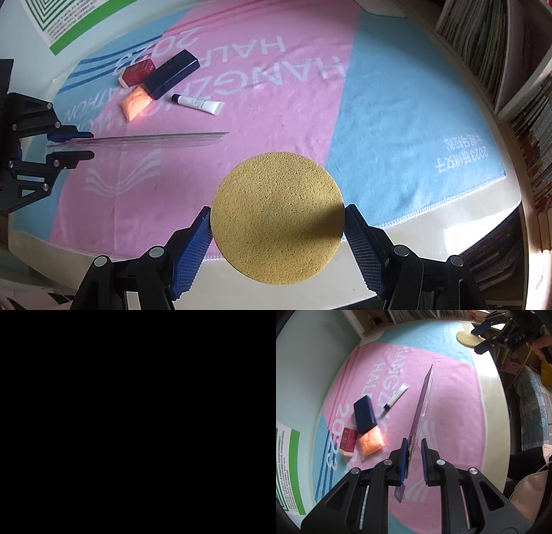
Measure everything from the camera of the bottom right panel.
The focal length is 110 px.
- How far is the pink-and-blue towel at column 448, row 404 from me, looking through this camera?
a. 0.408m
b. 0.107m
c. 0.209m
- c
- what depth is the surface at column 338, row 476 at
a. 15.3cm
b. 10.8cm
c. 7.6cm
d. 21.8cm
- d
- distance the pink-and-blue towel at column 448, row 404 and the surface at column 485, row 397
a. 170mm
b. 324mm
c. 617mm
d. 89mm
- d
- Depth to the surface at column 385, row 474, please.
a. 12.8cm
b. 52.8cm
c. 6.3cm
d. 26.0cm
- c
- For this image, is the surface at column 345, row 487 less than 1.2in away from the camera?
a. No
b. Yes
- a
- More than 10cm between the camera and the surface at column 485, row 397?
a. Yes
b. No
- a
